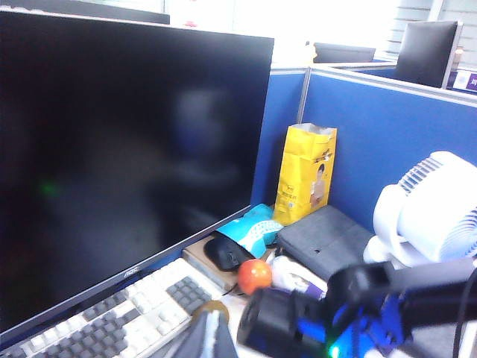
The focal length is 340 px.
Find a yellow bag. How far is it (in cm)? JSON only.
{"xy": [310, 143], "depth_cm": 86.0}
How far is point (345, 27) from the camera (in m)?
2.28
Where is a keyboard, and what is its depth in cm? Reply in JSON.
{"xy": [131, 324], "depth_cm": 60.1}
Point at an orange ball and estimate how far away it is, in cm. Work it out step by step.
Pixel: (254, 271)
Endpoints: (238, 282), (270, 268)
Apparent size = √((270 − 238)² + (282 − 268)²) = 35 px
Physical size ≈ 7.5 cm
Depth = focal length × physical size ÷ apparent size = 340 × 7.5 ÷ 35 = 72.9 cm
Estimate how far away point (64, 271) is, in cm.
43.1
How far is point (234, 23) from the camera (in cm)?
268.7
